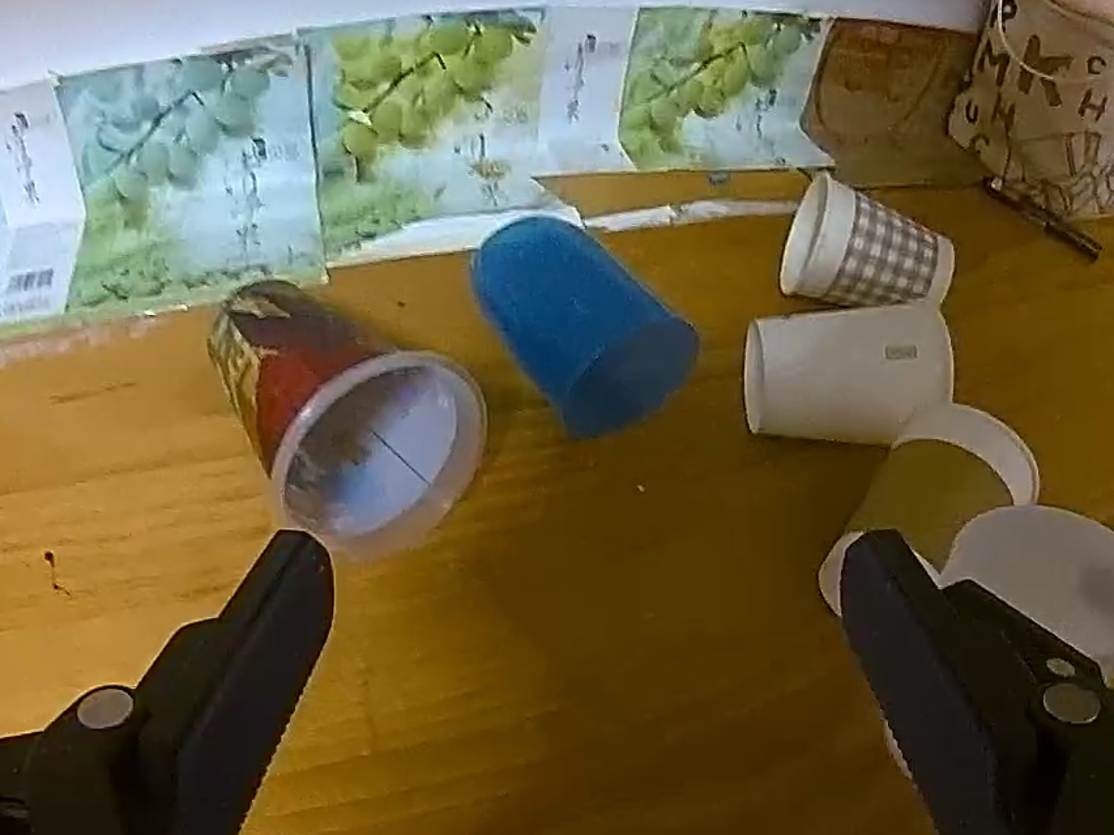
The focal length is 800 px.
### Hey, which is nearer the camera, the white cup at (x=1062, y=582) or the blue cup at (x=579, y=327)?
white cup

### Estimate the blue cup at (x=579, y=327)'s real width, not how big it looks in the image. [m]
0.067

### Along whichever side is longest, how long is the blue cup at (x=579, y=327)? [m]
0.113

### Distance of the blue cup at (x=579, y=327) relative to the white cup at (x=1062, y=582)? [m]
0.215

